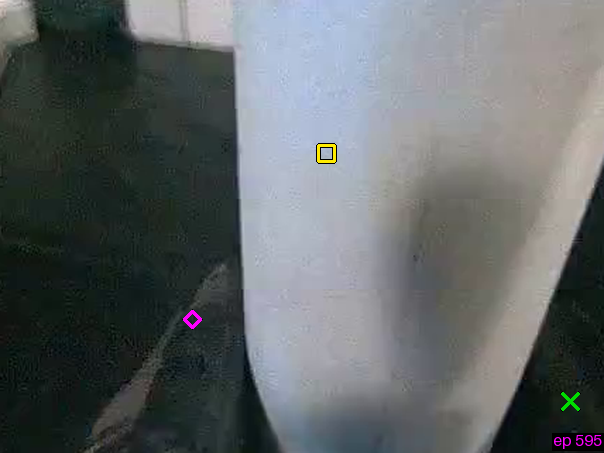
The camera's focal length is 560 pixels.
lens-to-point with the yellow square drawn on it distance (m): 0.055
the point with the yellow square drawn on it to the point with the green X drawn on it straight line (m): 0.044
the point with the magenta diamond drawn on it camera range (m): 0.080
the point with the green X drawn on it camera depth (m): 0.067
